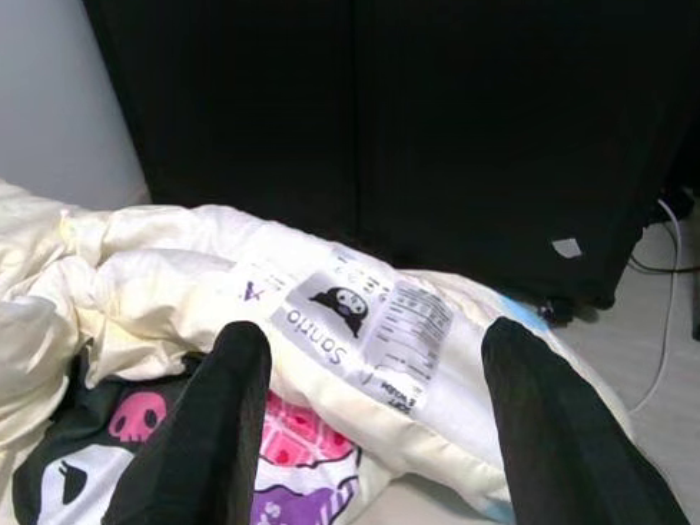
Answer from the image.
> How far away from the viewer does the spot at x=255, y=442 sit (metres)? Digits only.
0.092
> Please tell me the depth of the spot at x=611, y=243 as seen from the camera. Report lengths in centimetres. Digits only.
93.3
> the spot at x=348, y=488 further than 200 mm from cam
yes
